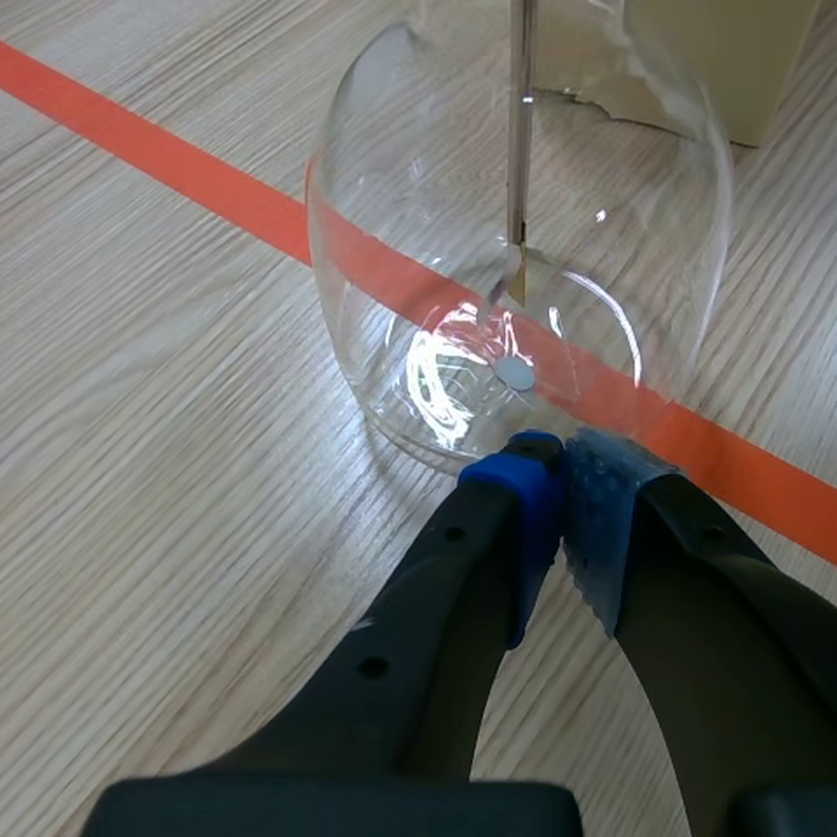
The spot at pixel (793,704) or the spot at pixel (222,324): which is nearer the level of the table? Of the spot at pixel (793,704) and the spot at pixel (222,324), the spot at pixel (222,324) is lower.
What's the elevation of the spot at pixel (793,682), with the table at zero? Measured up from the table, the spot at pixel (793,682) is at 9.4 cm.
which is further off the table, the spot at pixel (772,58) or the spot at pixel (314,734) Of the spot at pixel (772,58) and the spot at pixel (314,734), the spot at pixel (314,734) is higher.
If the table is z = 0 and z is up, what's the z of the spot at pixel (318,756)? Relative to the table, the height of the spot at pixel (318,756) is 10.3 cm.
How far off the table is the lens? The camera is 16.6 cm above the table.
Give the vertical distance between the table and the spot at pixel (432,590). The spot at pixel (432,590) is 8.7 cm above the table.
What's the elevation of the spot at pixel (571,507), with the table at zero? Relative to the table, the height of the spot at pixel (571,507) is 5.0 cm.
